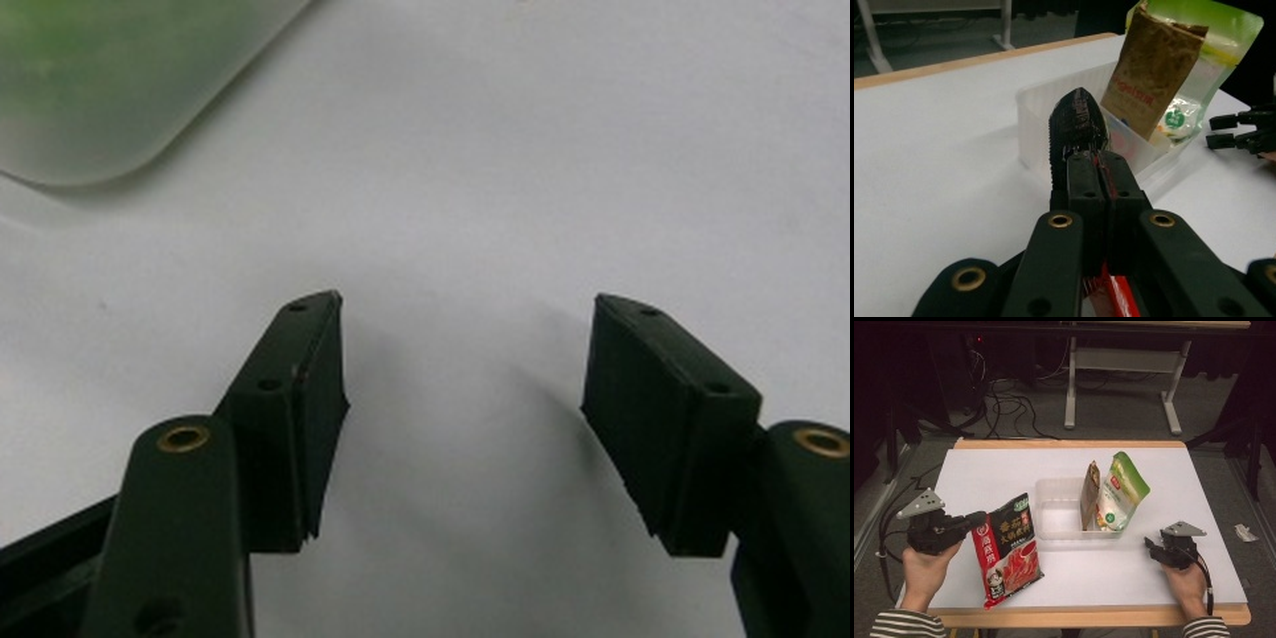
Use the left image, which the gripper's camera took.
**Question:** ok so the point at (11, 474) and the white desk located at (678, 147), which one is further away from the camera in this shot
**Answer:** the white desk located at (678, 147)

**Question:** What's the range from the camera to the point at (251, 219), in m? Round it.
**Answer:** 0.13 meters

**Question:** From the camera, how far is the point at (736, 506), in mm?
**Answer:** 67 millimeters

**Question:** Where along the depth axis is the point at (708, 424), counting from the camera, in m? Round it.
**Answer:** 0.07 meters

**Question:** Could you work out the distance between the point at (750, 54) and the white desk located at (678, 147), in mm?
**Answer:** 56 millimeters

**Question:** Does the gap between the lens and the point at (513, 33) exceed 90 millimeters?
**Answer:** yes

